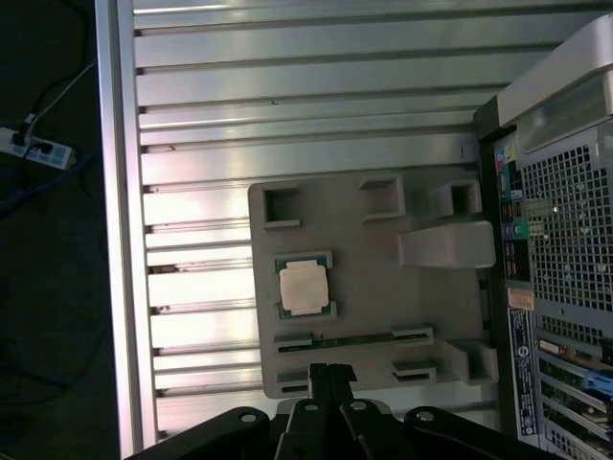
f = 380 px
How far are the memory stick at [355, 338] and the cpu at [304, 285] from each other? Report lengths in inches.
2.8 inches
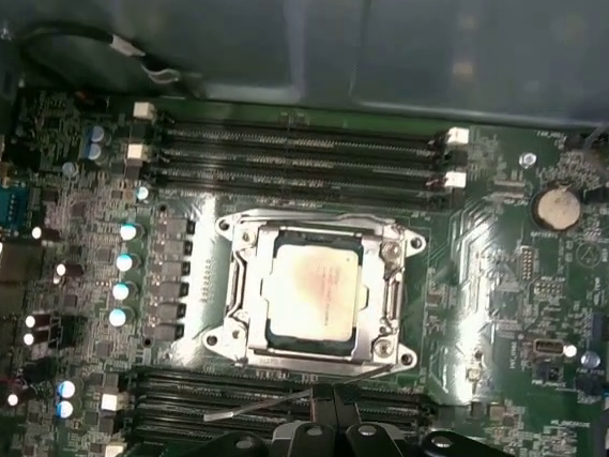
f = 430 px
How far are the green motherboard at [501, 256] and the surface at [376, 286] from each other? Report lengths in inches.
2.6 inches
